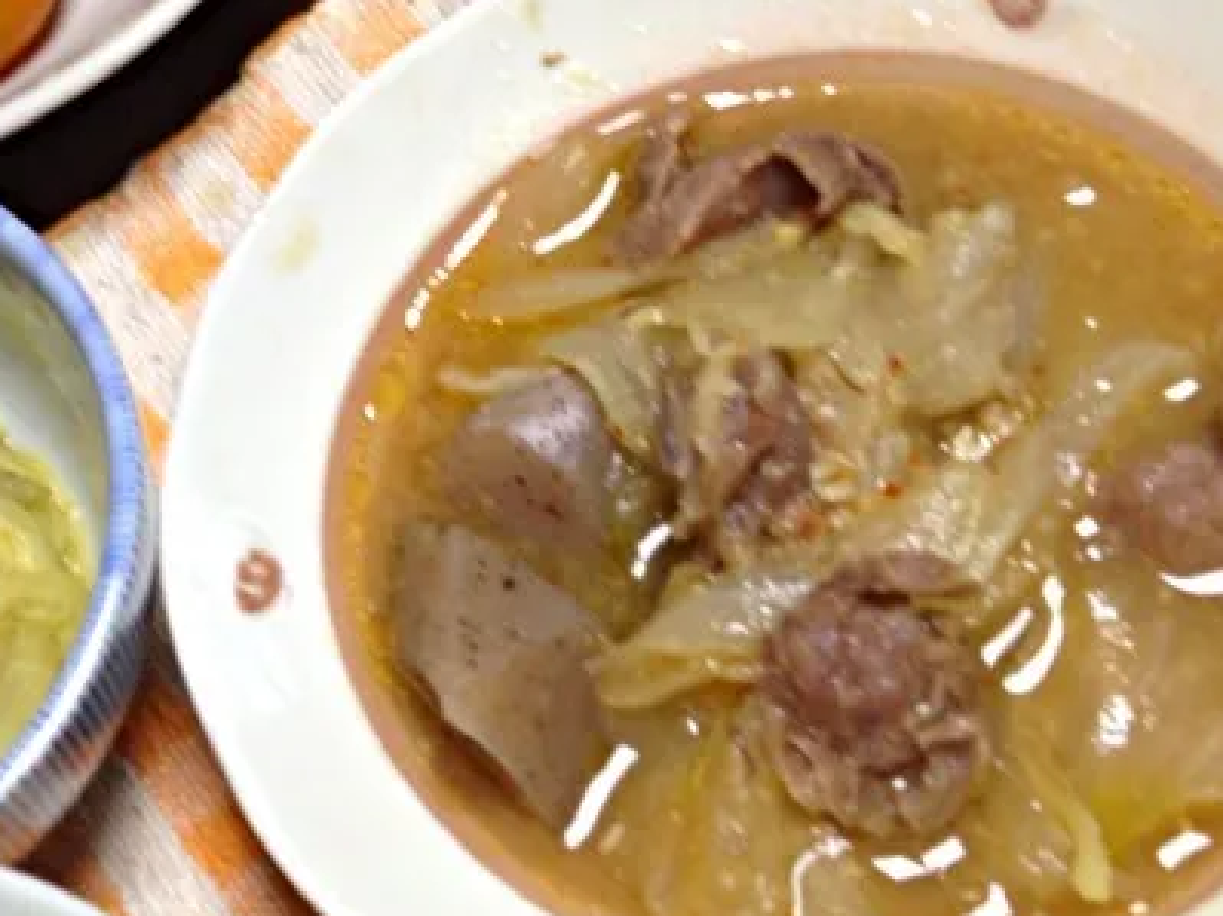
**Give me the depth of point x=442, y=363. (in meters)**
0.545 meters

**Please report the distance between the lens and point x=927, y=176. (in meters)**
0.538 meters

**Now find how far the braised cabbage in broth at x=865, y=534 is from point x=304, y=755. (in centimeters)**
7.7 centimeters

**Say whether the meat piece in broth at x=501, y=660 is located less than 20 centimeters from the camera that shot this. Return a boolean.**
false

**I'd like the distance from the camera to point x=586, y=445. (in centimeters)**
52.3 centimeters

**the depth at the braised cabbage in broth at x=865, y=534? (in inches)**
20.1 inches

